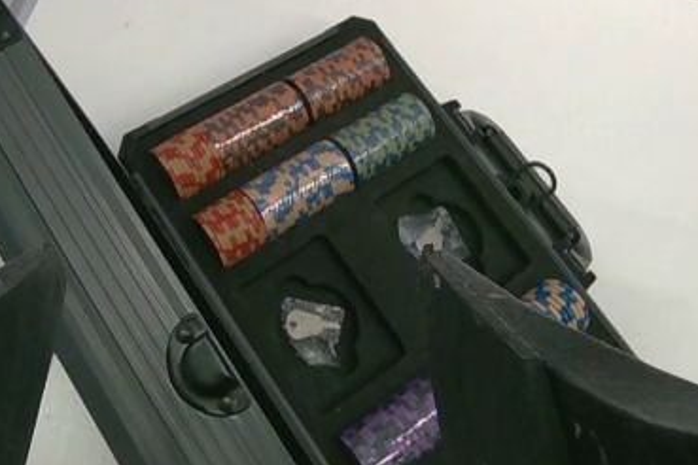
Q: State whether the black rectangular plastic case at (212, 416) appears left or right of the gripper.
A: left
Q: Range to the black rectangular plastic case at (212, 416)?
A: 22.6 cm
